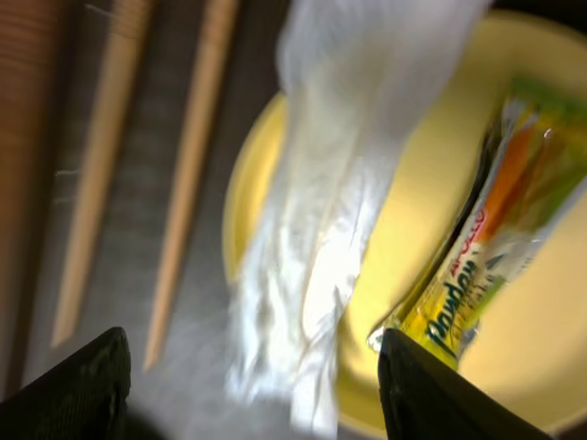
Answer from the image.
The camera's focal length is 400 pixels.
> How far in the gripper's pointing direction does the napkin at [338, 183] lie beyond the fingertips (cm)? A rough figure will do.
10
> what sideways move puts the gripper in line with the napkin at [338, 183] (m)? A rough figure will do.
right: 0.04
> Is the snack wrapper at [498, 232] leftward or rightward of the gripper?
right
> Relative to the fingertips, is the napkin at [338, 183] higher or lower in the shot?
higher
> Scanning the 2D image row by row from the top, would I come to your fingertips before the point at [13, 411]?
yes
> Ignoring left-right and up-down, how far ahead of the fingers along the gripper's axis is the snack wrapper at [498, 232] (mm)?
73
